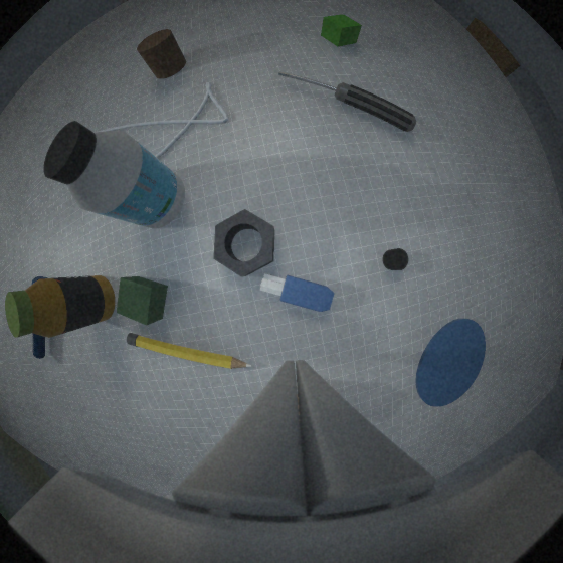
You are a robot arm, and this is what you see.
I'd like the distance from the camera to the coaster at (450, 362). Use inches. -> 6.3 in.
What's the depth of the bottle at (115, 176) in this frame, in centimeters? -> 8.4 cm.
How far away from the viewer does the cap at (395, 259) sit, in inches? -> 5.8 in.
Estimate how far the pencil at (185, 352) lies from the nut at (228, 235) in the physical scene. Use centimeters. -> 9.4 cm.
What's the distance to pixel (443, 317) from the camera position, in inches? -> 6.4 in.
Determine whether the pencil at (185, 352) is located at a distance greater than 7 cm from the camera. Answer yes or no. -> Yes.
